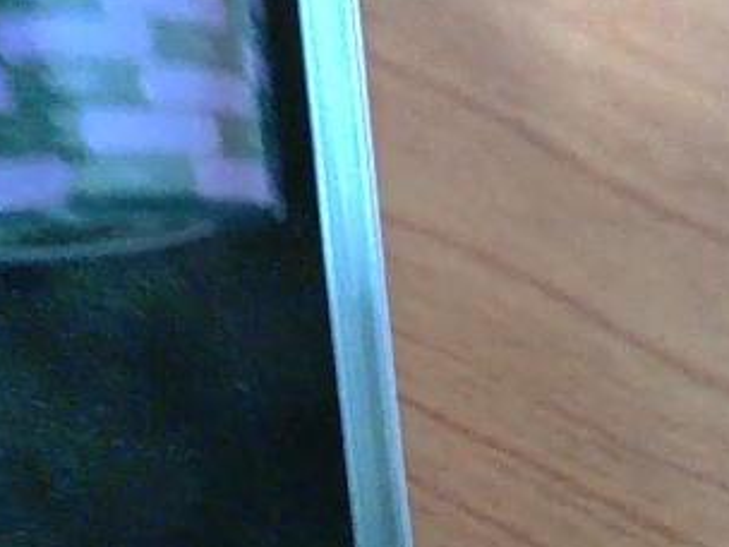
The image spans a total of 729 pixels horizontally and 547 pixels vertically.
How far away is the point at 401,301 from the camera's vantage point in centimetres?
11.5

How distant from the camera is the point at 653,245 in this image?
113 millimetres

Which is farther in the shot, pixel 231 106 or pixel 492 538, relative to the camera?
pixel 492 538

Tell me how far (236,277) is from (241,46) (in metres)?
0.034

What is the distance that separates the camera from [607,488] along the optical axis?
0.113m

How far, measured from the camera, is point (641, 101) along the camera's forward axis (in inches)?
4.49

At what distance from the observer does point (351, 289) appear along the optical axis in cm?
11.1

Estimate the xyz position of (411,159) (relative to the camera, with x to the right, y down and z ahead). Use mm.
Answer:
(6, -14, 116)

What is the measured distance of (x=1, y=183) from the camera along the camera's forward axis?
0.237ft

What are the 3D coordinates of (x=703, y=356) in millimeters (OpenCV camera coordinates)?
(41, 10, 112)

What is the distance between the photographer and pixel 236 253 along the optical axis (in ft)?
0.362

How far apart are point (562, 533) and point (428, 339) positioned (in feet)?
0.094

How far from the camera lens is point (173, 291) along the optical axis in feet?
0.363

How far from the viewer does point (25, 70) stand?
0.238 feet

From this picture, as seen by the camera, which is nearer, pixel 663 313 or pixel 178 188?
pixel 178 188

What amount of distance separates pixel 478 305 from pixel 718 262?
0.030 meters

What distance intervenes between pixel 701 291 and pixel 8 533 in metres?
0.088

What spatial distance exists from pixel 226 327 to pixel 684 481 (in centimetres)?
5.8

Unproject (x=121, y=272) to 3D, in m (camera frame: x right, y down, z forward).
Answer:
(-0.028, 0.000, 0.111)

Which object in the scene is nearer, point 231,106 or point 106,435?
point 231,106

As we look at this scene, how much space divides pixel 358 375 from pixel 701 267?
0.044m
